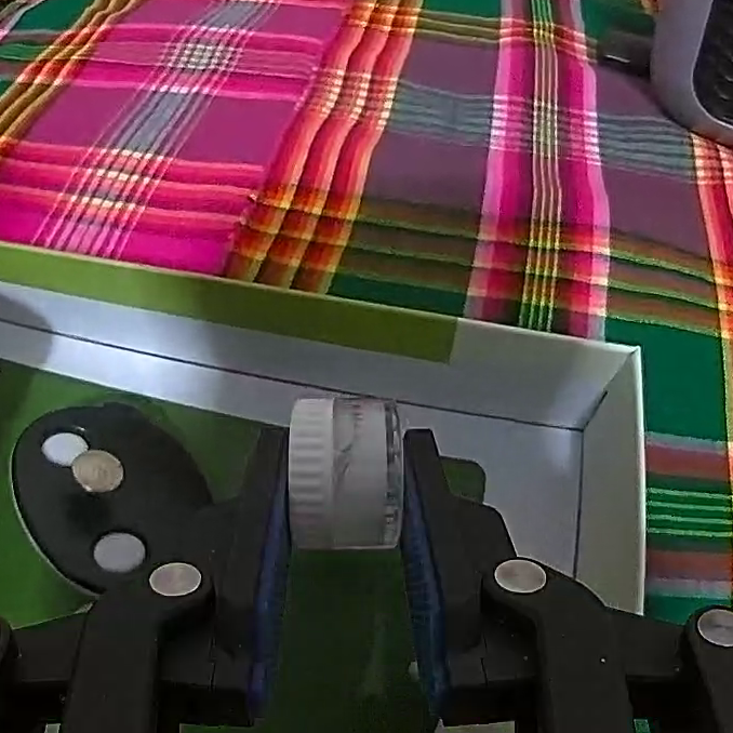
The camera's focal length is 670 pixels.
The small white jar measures 0.7 inches across.
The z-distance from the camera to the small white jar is 4.0 inches.
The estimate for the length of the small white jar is 1.0 inches.
